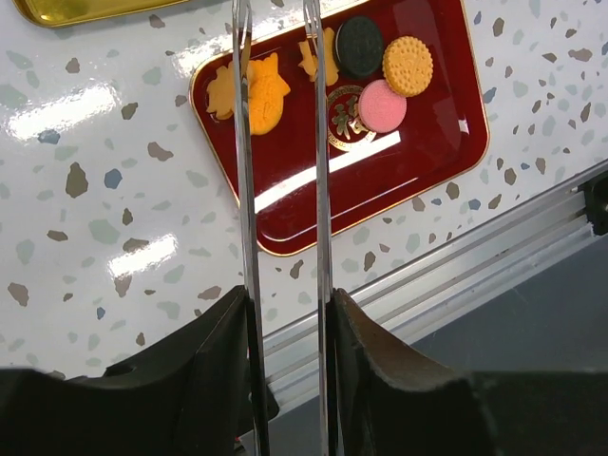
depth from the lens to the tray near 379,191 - 34.9 centimetres
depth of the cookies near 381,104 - 31.8 centimetres
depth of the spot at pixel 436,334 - 41.0 centimetres
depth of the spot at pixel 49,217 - 28.0 centimetres
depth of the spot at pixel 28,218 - 27.6 centimetres
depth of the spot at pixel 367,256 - 36.5 centimetres
